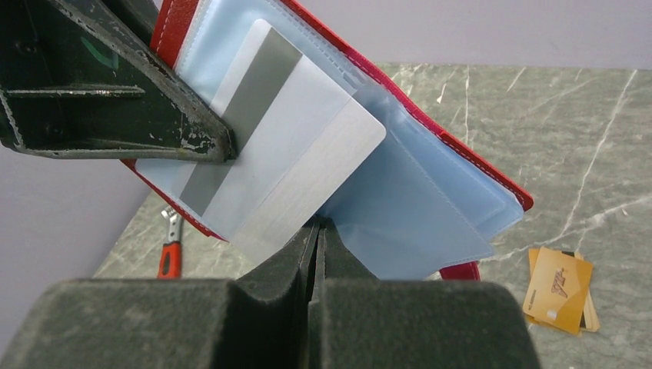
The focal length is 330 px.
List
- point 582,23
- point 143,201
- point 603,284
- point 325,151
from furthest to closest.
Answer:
point 143,201 → point 582,23 → point 603,284 → point 325,151

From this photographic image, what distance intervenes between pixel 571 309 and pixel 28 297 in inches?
31.16

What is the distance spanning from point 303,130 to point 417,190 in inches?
1.86

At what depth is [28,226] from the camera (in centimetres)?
52.9

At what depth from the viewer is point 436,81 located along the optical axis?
61.0 centimetres

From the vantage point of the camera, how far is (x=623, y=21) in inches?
18.12

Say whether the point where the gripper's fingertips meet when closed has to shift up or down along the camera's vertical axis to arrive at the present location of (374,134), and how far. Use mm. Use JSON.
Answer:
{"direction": "up", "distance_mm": 34}

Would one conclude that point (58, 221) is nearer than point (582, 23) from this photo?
No

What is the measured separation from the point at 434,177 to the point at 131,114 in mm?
115

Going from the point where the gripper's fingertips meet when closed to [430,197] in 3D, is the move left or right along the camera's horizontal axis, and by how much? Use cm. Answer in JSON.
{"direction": "right", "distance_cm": 4.2}

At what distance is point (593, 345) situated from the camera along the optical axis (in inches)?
13.73

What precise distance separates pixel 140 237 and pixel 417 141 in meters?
0.635

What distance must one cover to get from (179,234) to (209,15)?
548 millimetres

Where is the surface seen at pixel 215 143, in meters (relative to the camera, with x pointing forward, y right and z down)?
(0.118, -0.041, -0.014)

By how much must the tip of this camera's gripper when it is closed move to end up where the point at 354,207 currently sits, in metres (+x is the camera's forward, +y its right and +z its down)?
(-0.015, 0.015, -0.009)

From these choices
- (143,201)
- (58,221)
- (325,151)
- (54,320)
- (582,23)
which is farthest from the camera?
(143,201)

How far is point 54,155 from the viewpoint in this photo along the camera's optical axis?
127 millimetres

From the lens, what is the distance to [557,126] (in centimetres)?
49.4

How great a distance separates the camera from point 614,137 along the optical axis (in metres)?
0.462

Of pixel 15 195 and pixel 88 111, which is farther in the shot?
pixel 15 195

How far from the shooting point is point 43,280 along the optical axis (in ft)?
1.845

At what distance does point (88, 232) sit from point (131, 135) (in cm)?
61.8

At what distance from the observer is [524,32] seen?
525 millimetres

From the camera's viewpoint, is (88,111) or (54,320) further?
(88,111)

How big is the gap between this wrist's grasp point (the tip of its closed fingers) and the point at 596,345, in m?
0.380

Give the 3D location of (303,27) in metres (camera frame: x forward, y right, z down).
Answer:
(0.105, -0.009, -0.049)

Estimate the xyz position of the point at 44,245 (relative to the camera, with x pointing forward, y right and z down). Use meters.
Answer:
(0.554, -0.483, 0.105)
